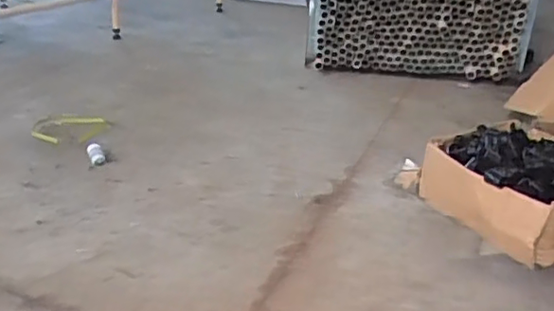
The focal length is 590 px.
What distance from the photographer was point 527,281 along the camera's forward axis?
3.533 feet

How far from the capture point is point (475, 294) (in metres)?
1.03

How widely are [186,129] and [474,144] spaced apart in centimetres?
73.7

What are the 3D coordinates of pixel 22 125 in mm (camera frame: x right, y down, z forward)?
(-671, -78, 1522)

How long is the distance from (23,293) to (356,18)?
1319 mm

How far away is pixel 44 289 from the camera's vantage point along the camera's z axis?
98.4 cm

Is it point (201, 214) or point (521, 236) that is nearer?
point (521, 236)

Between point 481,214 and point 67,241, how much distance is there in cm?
79.0

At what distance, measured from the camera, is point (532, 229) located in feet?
3.53

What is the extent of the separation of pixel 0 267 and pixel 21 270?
0.123ft

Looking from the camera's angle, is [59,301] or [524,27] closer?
[59,301]

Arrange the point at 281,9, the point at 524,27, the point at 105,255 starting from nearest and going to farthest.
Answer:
the point at 105,255 < the point at 524,27 < the point at 281,9

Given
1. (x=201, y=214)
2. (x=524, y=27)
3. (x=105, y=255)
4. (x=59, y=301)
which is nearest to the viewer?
(x=59, y=301)

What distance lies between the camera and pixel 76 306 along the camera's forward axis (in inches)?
37.67

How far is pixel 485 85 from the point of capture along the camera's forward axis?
198.5cm

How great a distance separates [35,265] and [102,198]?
0.825 feet

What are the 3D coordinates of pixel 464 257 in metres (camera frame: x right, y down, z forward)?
(0.353, 0.192, 1.141)

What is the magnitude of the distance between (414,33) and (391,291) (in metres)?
1.13

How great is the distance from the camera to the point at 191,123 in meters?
1.63

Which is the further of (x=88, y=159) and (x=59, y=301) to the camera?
(x=88, y=159)

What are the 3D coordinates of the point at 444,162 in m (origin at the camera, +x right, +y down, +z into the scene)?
(0.339, 0.014, 1.219)

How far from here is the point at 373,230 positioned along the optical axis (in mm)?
1197

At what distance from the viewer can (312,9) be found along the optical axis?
1.82 metres
